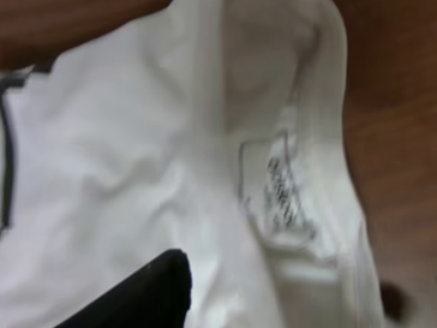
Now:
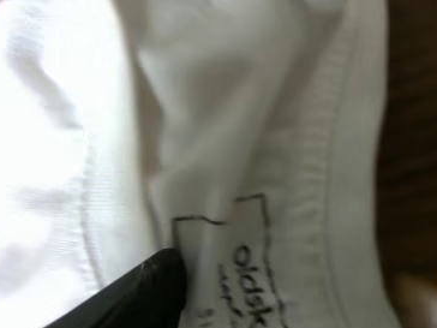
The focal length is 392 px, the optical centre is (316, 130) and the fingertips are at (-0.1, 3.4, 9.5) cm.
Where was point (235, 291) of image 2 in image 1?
[269, 186]
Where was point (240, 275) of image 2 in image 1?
[272, 174]
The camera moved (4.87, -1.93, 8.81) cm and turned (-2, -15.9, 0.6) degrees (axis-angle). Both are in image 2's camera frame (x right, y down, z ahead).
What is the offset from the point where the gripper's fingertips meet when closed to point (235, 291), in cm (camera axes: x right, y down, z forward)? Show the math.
Same point in image 1: (269, 186)
Lens distortion: small
With the camera's turn undone = (269, 186) rotated by (2, 15.9, -0.6) degrees = (379, 172)
Parallax in x = 379 - 235 = 144 px
Pixels from centre = 379 - 316 = 63 px
Depth = (focal length * move right - pixels from centre * move ahead) / parallax = (392 * 4.87 - 63 * 8.81) / 144 = (1909.04 - 555.03) / 144 = 1354.01 / 144 = 9.4 cm
Right of the camera = (x - centre x) * depth / focal length = (235 - 316) * 9.4 / 392 = -1.9 cm
Down from the camera = (y - centre y) * depth / focal length = (291 - 130) * 9.4 / 392 = 3.9 cm
Offset = (right, down, depth) - fingertips = (-1.9, 3.9, 9.4) - (-0.1, 3.4, 9.5) = (-1.8, 0.5, -0.1) cm
Between the fingers? yes
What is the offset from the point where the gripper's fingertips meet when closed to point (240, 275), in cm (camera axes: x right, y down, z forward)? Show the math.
Same point in image 1: (272, 174)
Lens distortion: small
With the camera's turn undone = (272, 174) rotated by (2, 15.9, -0.6) degrees = (382, 160)
Parallax in x = 382 - 240 = 142 px
Pixels from centre = 382 - 316 = 66 px
Depth = (focal length * move right - pixels from centre * move ahead) / parallax = (392 * 4.87 - 66 * 8.81) / 142 = (1909.04 - 581.46) / 142 = 1327.58 / 142 = 9.3 cm
Right of the camera = (x - centre x) * depth / focal length = (240 - 316) * 9.3 / 392 = -1.8 cm
Down from the camera = (y - centre y) * depth / focal length = (275 - 130) * 9.3 / 392 = 3.4 cm
Offset = (right, down, depth) - fingertips = (-1.8, 3.4, 9.3) - (-0.1, 3.4, 9.5) = (-1.7, 0.0, -0.2) cm
Between the fingers? yes
